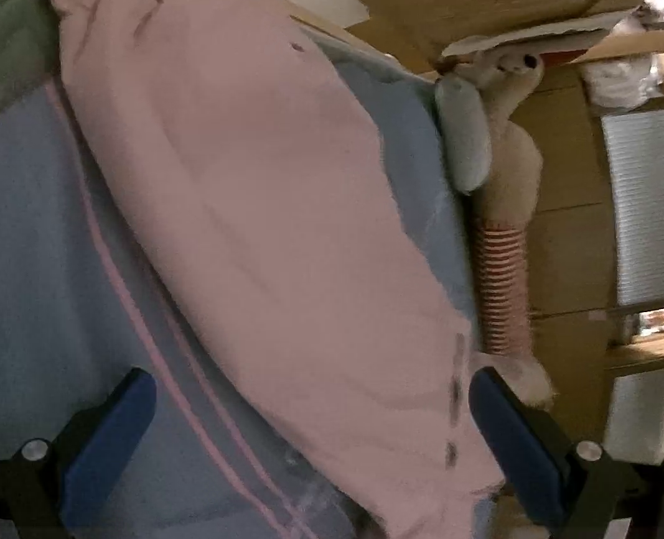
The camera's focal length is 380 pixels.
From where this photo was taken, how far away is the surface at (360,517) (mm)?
243
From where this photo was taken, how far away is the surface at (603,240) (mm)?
1045
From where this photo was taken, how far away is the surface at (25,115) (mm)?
90
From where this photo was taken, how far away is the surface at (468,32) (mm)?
531
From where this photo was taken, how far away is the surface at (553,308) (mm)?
1186
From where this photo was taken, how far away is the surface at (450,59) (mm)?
683
